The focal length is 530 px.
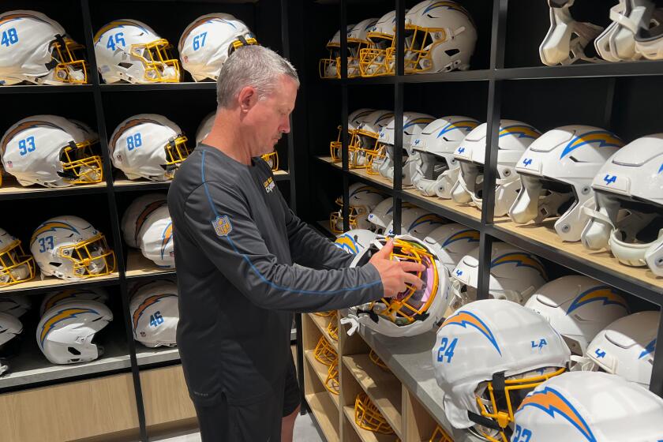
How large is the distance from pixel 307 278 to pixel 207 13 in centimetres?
203

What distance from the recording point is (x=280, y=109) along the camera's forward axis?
4.73 ft

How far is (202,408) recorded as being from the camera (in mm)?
1600

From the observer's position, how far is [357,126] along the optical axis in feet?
8.66

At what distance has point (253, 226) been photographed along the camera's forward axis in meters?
1.39

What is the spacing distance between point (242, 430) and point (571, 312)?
3.27 feet

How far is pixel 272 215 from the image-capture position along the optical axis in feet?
5.28

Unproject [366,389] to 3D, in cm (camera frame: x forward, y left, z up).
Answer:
(194, -13, -62)

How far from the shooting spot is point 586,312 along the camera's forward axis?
1.39 metres

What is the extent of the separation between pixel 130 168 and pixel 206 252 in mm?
1235

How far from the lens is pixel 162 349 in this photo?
272 cm

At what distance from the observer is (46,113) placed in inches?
108

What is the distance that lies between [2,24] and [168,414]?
6.49 ft

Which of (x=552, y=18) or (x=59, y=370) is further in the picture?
(x=59, y=370)

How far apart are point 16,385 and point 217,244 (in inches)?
70.3

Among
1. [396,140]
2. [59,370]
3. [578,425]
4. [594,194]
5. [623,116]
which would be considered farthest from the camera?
[59,370]

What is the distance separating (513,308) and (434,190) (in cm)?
68

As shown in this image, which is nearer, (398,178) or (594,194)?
(594,194)

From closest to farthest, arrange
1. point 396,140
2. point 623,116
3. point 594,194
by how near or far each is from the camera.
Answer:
1. point 594,194
2. point 623,116
3. point 396,140

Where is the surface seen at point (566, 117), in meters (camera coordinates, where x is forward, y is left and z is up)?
(1.75, -0.78, 0.34)

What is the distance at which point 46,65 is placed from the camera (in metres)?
2.28

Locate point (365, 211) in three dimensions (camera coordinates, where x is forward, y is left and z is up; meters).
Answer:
(2.68, -0.17, 0.05)

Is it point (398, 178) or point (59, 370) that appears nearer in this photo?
point (398, 178)
